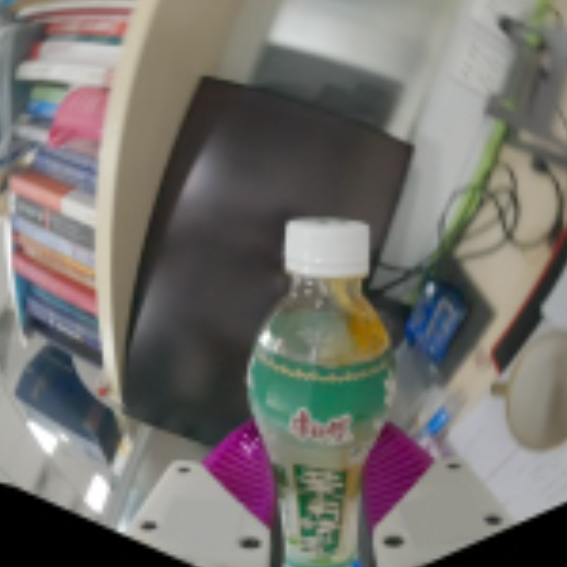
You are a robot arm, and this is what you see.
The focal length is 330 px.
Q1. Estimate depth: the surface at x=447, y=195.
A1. about 48 cm

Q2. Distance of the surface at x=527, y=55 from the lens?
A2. about 28 cm

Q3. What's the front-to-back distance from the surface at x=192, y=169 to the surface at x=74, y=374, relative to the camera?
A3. about 14 cm

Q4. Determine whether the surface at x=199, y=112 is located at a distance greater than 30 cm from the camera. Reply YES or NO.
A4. YES

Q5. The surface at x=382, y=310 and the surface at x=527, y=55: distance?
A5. about 48 cm

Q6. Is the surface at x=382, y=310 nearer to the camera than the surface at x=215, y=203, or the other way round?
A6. the surface at x=215, y=203

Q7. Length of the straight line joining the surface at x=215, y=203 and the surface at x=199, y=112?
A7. about 13 cm

